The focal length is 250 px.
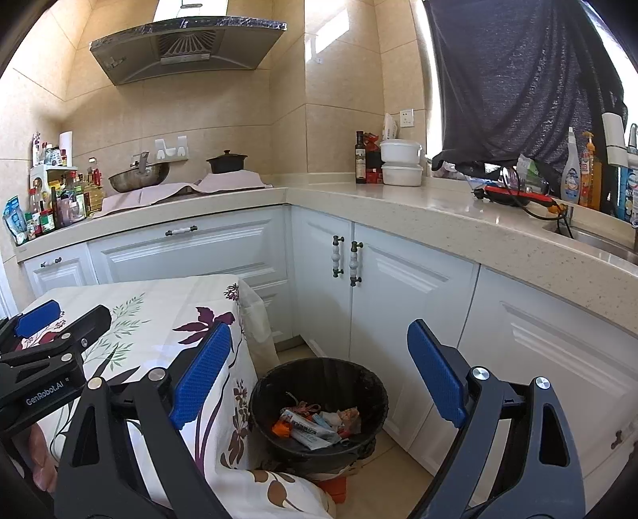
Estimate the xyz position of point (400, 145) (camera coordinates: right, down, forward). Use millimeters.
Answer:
(319, -441, 866)

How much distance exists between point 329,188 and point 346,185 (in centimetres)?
20.4

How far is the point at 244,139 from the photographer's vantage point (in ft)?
4.10

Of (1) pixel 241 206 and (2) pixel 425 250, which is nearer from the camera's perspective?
(2) pixel 425 250

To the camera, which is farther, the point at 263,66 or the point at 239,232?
the point at 263,66

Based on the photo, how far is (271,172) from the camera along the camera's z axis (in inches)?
54.32

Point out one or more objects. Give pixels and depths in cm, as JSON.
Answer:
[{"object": "black trash bin", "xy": [319, 407], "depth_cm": 51.1}]

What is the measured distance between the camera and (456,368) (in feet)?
0.26

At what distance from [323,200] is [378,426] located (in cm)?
55.5

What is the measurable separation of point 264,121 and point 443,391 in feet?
4.97

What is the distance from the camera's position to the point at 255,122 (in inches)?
49.12

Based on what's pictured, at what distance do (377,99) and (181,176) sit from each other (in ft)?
3.66

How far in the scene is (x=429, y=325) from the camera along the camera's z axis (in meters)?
0.44

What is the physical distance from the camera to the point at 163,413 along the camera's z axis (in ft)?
0.18

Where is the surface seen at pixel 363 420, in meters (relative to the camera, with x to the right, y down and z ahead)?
(0.097, 0.363, 0.456)

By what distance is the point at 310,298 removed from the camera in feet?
3.05

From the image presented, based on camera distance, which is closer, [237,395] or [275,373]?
[237,395]

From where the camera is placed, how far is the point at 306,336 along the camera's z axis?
1078 mm
